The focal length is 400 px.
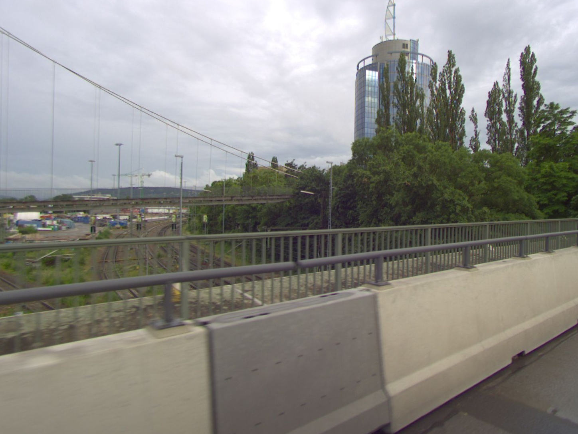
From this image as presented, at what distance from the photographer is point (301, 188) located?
51348mm

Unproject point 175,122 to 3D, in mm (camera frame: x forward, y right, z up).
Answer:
(45136, -12731, 10262)

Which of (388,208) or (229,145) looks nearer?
(388,208)

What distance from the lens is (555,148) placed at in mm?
46373

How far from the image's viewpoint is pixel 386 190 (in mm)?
36108

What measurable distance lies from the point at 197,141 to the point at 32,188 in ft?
63.3

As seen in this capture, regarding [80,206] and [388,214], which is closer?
[388,214]

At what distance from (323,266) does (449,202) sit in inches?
875

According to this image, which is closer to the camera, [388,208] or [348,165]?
[388,208]

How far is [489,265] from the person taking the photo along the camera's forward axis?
8.84 metres

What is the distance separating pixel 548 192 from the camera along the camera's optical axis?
39782 mm

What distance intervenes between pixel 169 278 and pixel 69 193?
15383mm

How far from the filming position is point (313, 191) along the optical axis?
50.4 metres

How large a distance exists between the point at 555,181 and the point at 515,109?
126ft

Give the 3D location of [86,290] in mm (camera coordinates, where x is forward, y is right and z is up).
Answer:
(42267, -20740, -7219)

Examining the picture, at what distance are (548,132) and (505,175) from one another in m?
20.1

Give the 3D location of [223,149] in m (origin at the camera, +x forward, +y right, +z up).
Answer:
(54.00, -8.79, 8.84)

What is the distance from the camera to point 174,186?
46.0m

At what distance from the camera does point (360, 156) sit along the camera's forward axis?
4571 cm

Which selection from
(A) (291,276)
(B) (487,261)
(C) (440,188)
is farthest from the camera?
(A) (291,276)

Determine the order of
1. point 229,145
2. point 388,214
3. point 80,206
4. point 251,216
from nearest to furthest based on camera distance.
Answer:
point 388,214
point 80,206
point 229,145
point 251,216

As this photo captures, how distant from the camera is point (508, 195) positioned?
121 ft

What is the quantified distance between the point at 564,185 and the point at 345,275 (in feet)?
87.5
